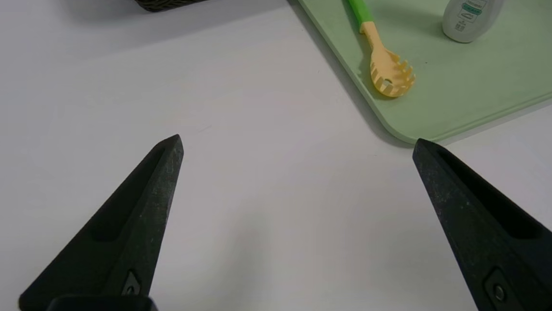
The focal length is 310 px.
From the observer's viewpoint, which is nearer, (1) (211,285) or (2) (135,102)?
(1) (211,285)

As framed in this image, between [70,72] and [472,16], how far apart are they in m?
0.407

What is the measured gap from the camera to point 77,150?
0.268m

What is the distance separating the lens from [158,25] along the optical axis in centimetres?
34.5

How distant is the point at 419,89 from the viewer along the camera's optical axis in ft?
0.995

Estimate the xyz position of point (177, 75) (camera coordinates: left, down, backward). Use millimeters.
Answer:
(99, -80, -311)

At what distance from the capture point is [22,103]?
0.292 metres

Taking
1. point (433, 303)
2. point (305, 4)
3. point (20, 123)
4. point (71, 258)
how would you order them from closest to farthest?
point (71, 258) < point (433, 303) < point (20, 123) < point (305, 4)

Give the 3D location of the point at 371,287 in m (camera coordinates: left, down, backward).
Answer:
(-0.067, 0.093, -0.219)

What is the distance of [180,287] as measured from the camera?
0.217 m

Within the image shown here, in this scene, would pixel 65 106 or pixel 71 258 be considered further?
pixel 65 106

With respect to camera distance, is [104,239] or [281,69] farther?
[281,69]

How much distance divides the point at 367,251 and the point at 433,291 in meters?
0.051

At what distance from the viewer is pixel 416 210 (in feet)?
0.809

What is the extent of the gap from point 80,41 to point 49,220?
20.1 centimetres

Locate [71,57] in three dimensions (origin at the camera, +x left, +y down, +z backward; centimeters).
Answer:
(21.5, -10.3, -32.1)

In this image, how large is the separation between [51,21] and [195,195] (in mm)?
281

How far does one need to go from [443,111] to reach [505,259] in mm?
248

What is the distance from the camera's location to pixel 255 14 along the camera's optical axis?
0.355 metres

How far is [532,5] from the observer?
36.7cm

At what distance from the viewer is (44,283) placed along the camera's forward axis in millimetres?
63

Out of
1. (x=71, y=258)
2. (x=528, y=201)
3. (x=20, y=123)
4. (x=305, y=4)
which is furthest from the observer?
(x=305, y=4)

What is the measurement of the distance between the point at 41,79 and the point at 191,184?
200mm
